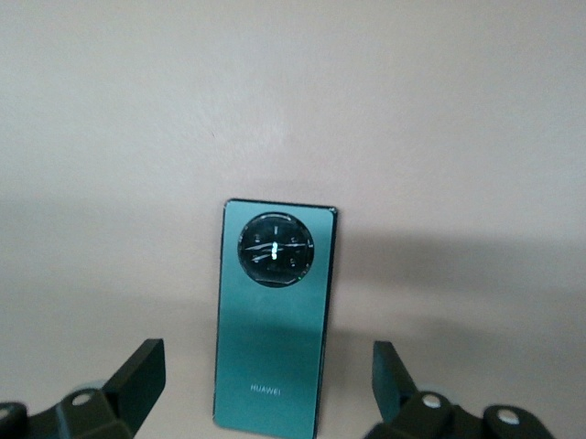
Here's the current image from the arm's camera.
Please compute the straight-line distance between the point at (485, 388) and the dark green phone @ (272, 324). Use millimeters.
Around 140 millimeters.
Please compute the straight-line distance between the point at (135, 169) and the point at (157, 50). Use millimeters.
Around 79 millimeters.
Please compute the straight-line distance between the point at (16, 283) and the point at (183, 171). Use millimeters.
Around 155 millimeters.
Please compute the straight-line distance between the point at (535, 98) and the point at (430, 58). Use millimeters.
Around 64 millimeters.
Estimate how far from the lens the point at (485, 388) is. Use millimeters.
The point at (485, 388) sits about 221 millimeters away.
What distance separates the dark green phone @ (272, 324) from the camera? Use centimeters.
The depth is 22.5 centimeters.
